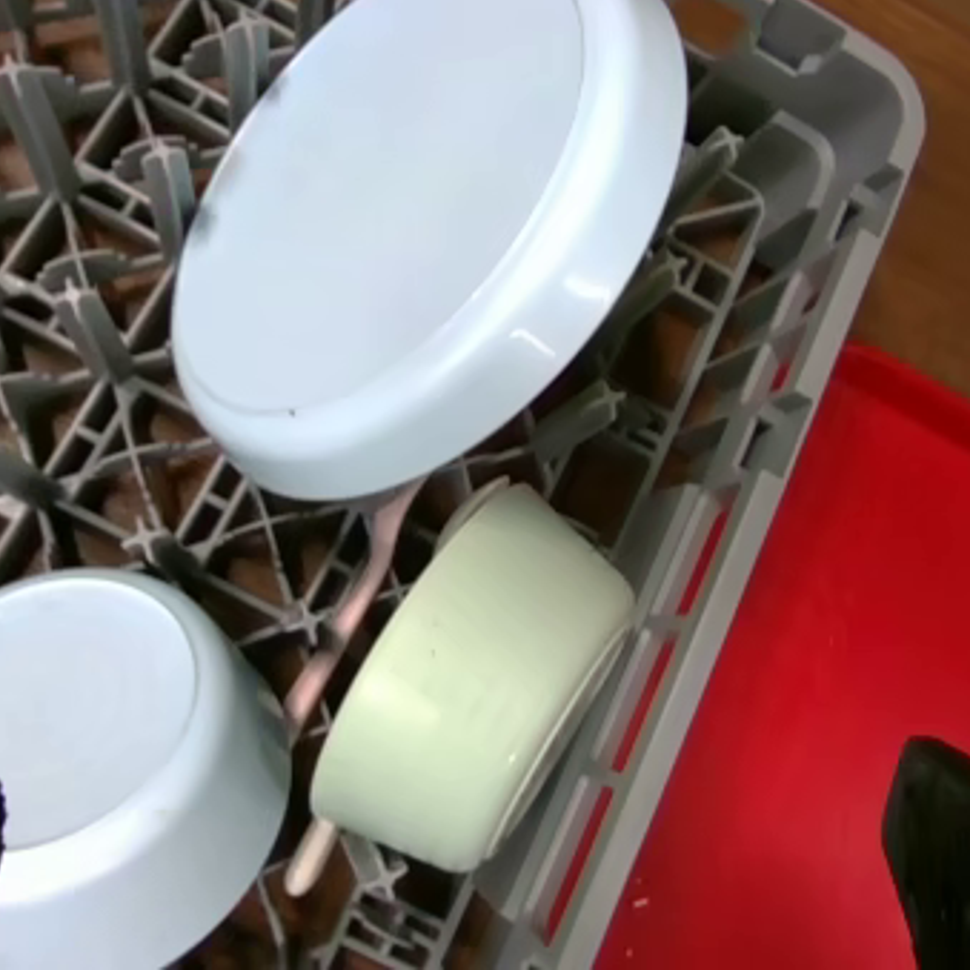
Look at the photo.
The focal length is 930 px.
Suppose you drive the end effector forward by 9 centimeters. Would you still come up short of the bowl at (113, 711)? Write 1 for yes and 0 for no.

1

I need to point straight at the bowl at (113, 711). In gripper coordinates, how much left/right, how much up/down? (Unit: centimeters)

Left 8.5 centimeters, down 9.4 centimeters

